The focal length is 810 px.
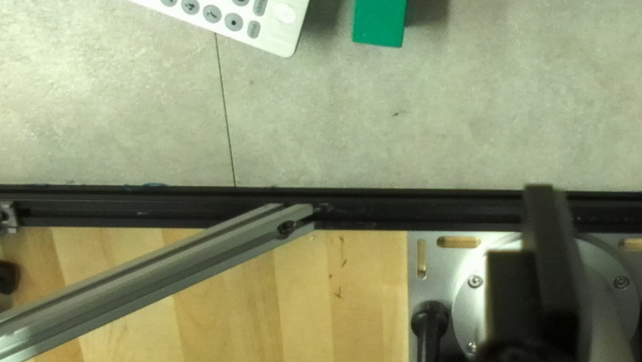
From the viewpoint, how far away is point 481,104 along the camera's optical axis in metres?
0.475

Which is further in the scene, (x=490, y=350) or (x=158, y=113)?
(x=158, y=113)

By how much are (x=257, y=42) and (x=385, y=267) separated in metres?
0.178

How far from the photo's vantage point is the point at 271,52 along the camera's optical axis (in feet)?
1.578

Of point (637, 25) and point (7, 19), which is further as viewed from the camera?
point (7, 19)

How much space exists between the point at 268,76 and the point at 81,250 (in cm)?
18.4

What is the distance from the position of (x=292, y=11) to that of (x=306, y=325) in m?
0.232

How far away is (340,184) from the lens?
51.4 cm

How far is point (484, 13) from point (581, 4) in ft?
0.179

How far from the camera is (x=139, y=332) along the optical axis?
1.947 feet

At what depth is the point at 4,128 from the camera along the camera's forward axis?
1.736ft

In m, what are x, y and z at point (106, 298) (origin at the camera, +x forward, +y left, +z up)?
(0.434, 0.107, -0.060)

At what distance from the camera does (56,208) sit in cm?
53.6

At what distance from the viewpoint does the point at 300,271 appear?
1.810 ft

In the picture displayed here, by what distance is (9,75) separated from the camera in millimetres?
512

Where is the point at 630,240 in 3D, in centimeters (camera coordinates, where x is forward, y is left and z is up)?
(50.0, -20.1, -3.9)

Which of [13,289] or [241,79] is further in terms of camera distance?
[13,289]

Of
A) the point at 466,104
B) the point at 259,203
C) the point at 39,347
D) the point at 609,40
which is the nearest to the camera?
the point at 39,347

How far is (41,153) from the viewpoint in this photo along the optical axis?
0.535m

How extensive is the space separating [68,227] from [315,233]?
0.507 ft

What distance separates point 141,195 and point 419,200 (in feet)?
0.575

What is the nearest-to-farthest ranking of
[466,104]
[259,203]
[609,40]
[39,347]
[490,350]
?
[490,350] → [39,347] → [609,40] → [466,104] → [259,203]

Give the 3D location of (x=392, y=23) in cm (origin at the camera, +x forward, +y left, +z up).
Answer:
(42.4, -3.8, 8.3)
